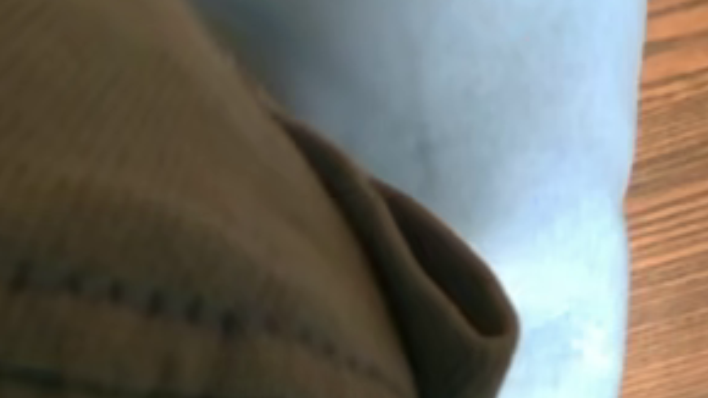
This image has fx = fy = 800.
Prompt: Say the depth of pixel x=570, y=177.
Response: Approx. 21.6cm.

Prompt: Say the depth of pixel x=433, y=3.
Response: Approx. 20.0cm.

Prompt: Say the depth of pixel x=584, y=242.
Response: Approx. 22.3cm.

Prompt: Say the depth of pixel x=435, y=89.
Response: Approx. 20.7cm.

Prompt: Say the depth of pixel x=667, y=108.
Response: Approx. 21.9cm.

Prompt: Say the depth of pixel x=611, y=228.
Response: Approx. 22.4cm.

